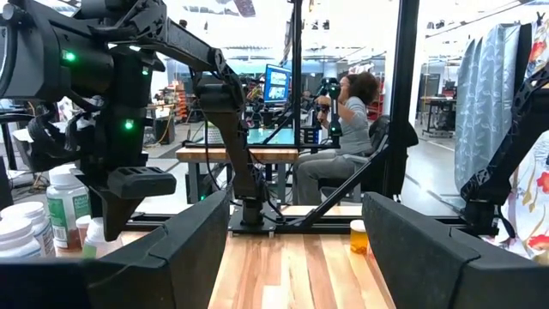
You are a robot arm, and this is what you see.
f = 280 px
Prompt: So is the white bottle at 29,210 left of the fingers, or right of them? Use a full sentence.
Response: From the hand's current position, the white bottle at 29,210 is to the left.

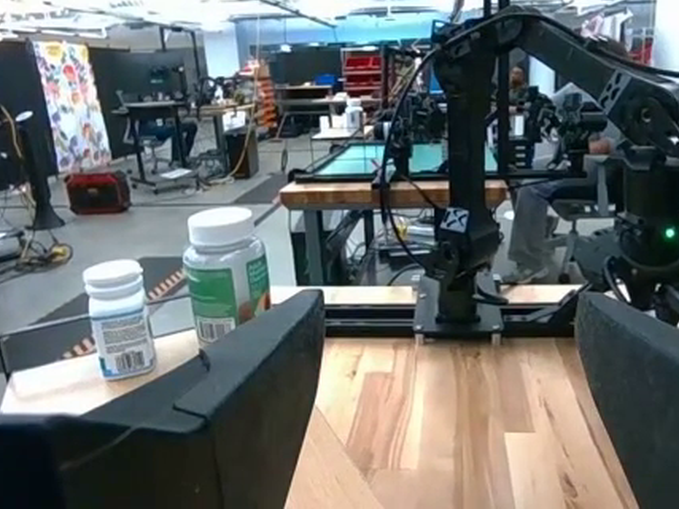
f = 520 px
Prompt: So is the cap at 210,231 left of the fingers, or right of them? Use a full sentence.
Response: From the hand's current position, the cap at 210,231 is to the left.

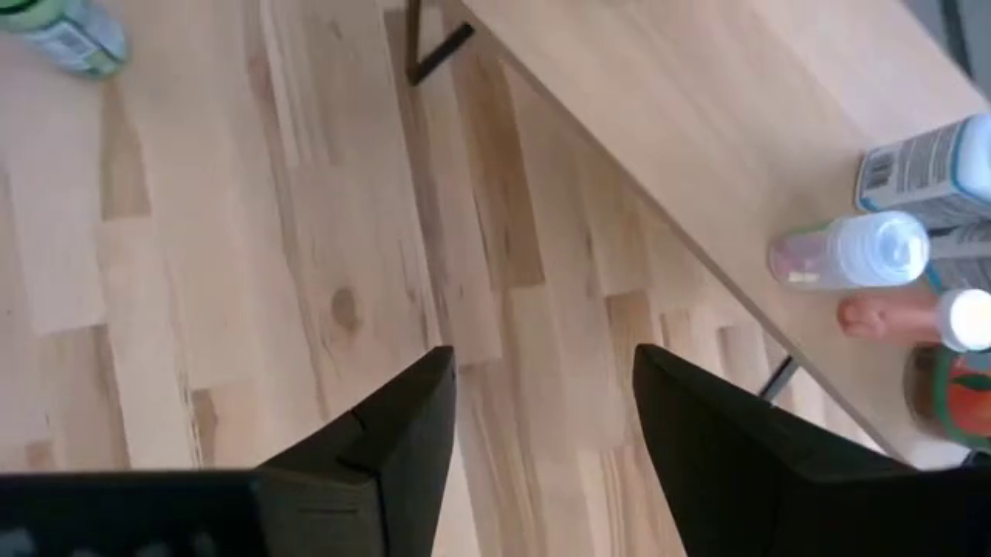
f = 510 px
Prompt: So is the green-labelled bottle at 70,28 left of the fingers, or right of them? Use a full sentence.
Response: From the hand's current position, the green-labelled bottle at 70,28 is to the left.

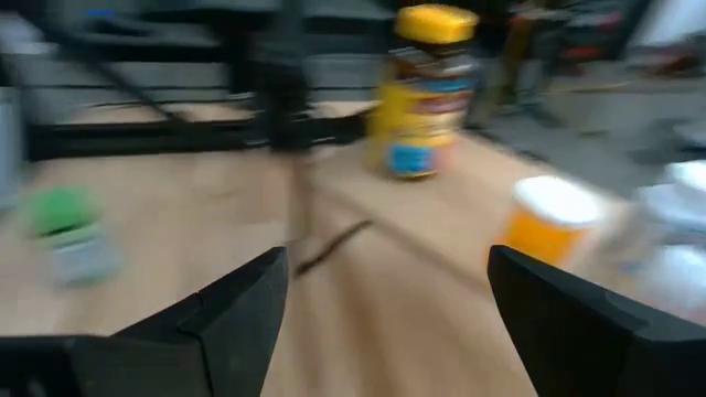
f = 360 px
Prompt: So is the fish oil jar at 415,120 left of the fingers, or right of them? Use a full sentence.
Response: From the hand's current position, the fish oil jar at 415,120 is to the right.

